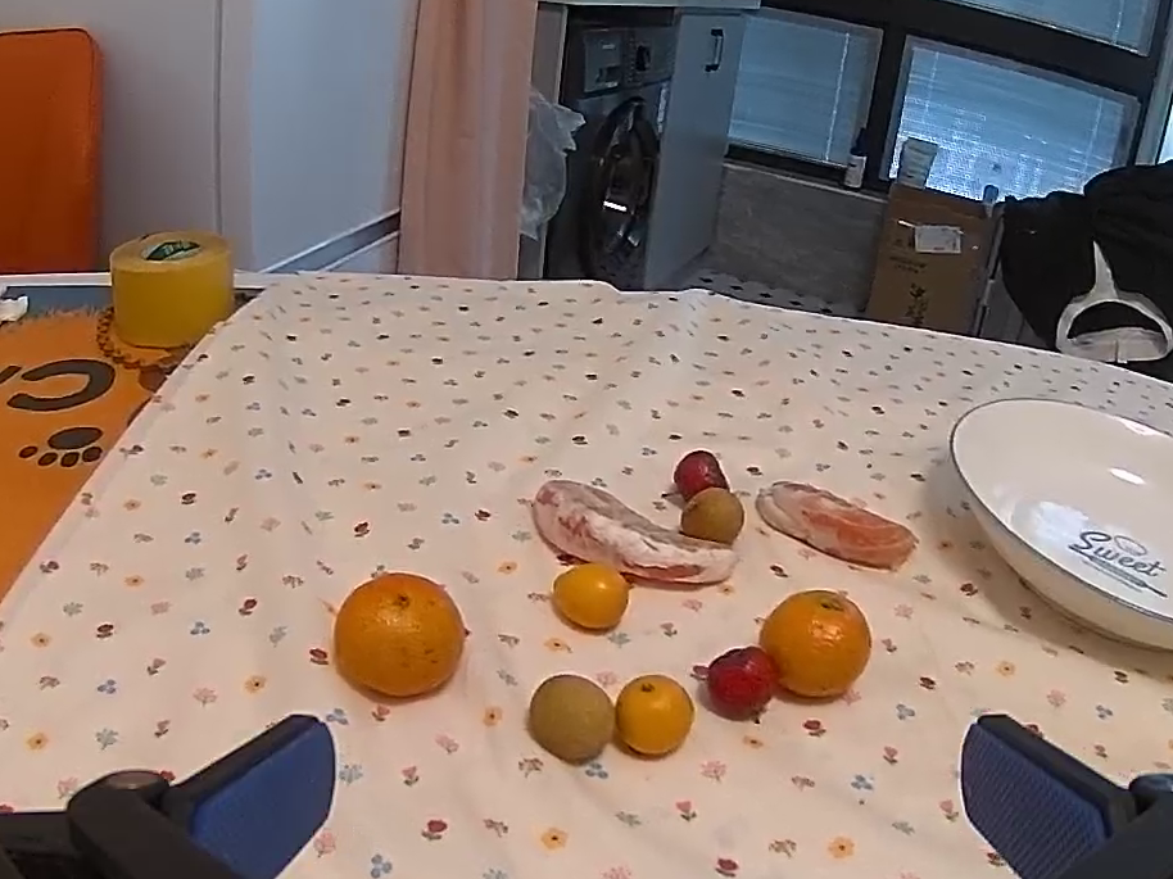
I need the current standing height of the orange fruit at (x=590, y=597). 0.7 in
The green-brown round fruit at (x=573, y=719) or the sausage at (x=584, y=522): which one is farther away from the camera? the sausage
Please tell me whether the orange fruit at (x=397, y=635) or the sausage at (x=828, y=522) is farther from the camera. the sausage
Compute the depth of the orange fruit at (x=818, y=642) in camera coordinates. 12.8 in
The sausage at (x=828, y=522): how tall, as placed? 0.8 in
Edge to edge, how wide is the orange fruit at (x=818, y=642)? 1.4 in
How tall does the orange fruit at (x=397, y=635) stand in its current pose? 1.4 in
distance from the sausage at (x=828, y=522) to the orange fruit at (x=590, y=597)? 4.8 in
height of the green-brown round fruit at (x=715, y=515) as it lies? 0.8 in
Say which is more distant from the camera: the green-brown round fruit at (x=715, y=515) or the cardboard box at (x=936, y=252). the cardboard box
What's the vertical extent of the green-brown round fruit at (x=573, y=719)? 0.8 in
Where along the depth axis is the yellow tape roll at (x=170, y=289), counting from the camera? 19.8 in
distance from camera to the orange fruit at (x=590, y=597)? 13.7 in
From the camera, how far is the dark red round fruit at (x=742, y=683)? 12.5 in
